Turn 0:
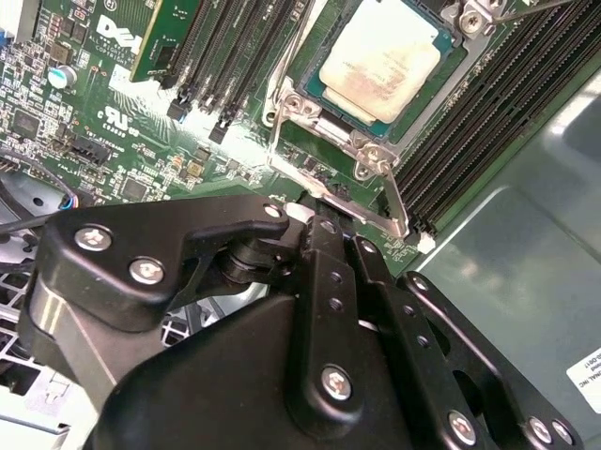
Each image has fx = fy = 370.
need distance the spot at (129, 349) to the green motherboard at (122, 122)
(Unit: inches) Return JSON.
{"estimate_in": 5.9}
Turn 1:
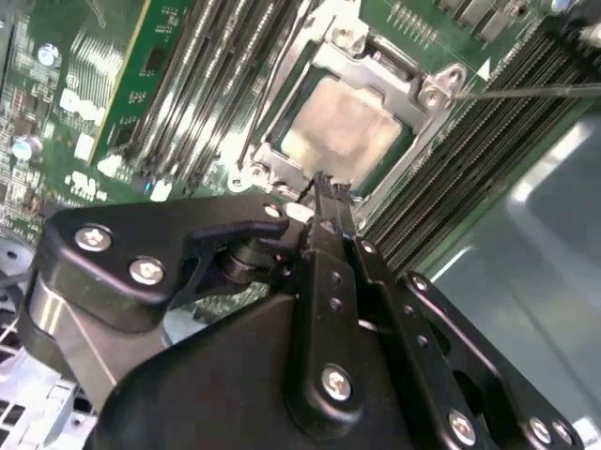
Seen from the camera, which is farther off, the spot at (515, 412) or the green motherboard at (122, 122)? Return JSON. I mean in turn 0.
{"estimate": "green motherboard at (122, 122)"}
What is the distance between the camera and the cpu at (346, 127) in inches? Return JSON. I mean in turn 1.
{"estimate_in": 6.4}
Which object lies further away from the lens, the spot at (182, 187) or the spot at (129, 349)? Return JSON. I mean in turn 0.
{"estimate": "spot at (182, 187)"}
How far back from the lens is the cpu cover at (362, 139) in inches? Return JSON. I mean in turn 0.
{"estimate_in": 7.3}
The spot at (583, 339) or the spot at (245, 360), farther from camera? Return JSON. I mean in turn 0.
{"estimate": "spot at (583, 339)"}
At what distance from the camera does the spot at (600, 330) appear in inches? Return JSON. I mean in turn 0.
{"estimate_in": 5.0}
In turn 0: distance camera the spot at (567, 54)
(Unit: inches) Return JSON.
{"estimate_in": 6.6}
